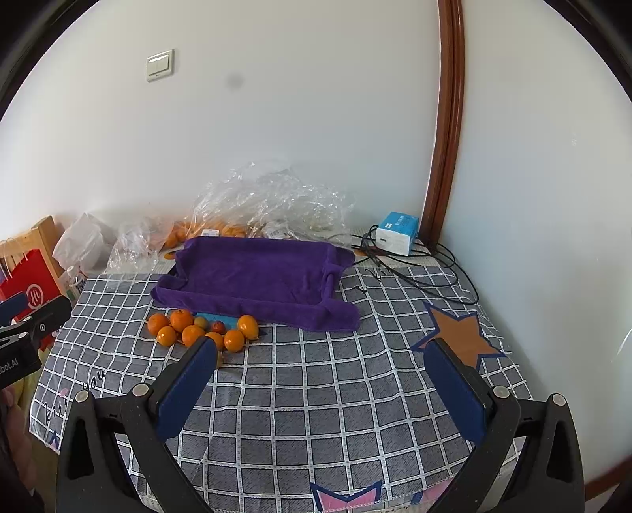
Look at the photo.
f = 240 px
Drag the orange star horizontally toward the nearest side edge of the frame. Which of its sides is at the front, left or right?
A: left B: right
Answer: B
Starting from the middle of the photo, should the arm slide left or right to touch the orange star?
A: right B: left
Answer: A
